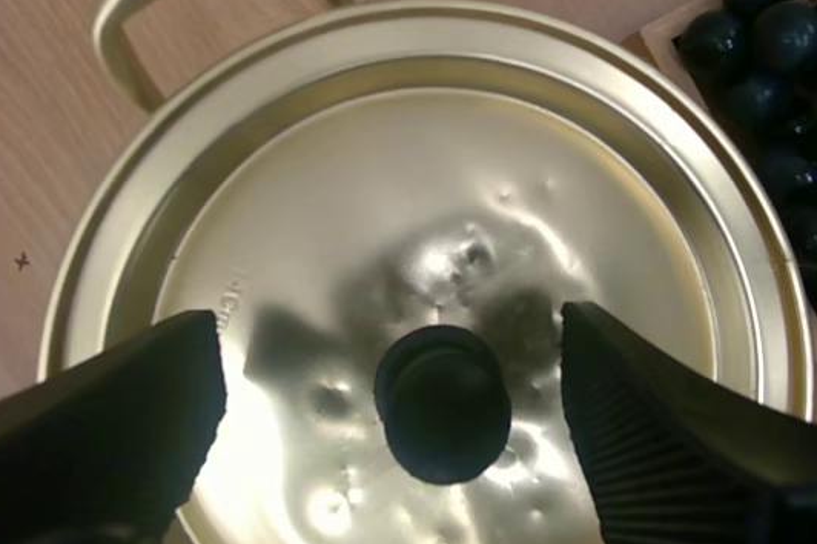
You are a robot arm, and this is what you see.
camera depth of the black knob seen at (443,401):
10.7 cm
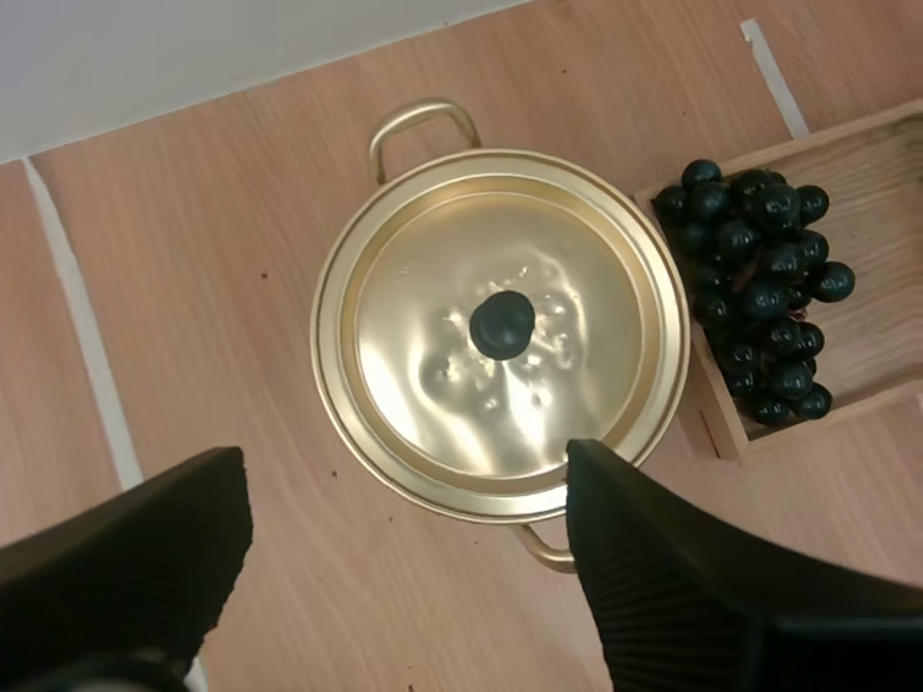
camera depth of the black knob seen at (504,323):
22.9 cm
